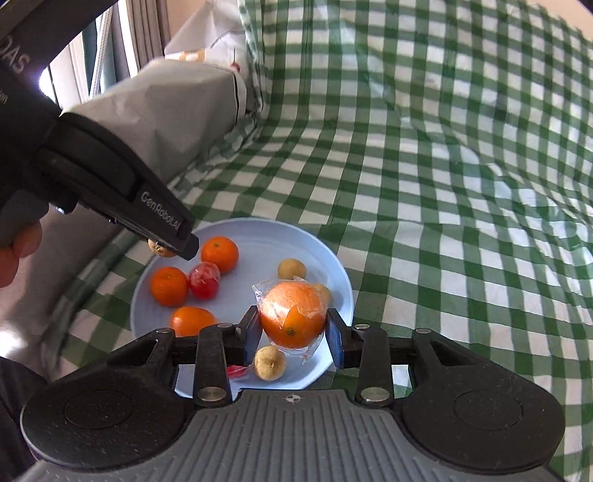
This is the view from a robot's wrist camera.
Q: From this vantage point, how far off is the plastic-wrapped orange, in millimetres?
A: Roughly 121 mm from the viewpoint.
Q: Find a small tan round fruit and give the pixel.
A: x=291, y=269
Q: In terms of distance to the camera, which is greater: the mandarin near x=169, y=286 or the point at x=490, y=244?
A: The more distant is the point at x=490, y=244.
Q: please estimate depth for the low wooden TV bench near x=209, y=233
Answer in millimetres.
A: I don't see the low wooden TV bench anywhere in the frame.
